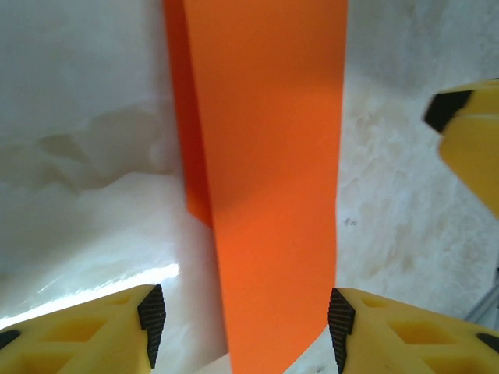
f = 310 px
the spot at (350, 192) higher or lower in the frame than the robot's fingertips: higher
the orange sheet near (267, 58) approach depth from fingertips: 7.5 cm
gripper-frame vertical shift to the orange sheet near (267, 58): up: 6.5 cm
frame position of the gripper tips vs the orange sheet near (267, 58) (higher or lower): lower
